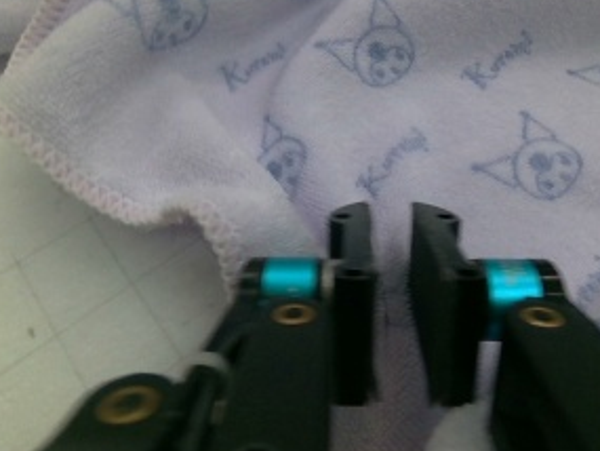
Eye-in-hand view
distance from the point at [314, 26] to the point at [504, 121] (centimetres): 6.6
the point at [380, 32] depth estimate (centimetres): 13.7
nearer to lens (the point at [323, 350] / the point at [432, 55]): point at [323, 350]
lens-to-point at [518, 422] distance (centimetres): 6.6
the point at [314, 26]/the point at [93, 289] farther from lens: point at [314, 26]
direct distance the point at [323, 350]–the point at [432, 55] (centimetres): 11.0
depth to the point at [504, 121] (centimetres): 12.8
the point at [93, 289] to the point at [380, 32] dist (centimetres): 10.8
